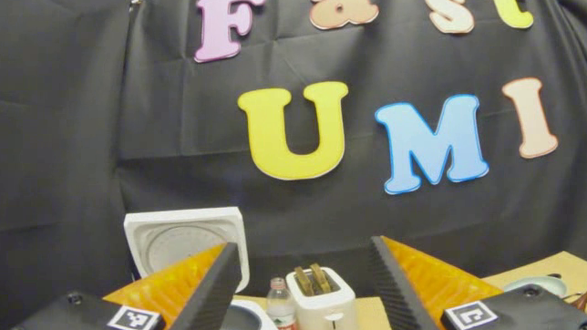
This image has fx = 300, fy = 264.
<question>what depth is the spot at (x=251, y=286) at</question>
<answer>About 0.962 m</answer>
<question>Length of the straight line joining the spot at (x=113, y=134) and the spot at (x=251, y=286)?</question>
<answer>About 0.836 m</answer>
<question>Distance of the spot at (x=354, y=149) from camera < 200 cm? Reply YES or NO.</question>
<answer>YES</answer>
